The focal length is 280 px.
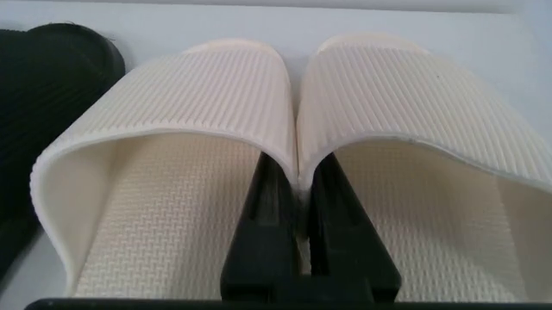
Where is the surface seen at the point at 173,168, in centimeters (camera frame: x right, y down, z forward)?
(-5.6, 0.8, 15.5)

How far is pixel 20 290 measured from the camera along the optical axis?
0.150 metres

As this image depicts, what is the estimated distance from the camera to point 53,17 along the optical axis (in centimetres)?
24.7

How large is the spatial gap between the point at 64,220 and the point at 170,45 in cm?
19.2

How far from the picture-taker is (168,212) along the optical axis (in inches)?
5.68

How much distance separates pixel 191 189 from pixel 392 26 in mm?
213

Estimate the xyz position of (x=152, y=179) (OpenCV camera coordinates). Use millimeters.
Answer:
(-67, 14, 152)

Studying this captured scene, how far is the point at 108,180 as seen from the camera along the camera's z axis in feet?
0.475

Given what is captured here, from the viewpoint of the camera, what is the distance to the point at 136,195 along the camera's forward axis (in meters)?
0.148

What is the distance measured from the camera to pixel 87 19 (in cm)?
24.7

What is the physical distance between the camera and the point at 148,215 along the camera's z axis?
0.142m

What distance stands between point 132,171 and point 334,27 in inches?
7.79

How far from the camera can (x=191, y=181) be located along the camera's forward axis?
15.4 centimetres

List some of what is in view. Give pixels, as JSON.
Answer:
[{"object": "white slippers", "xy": [198, 112]}]
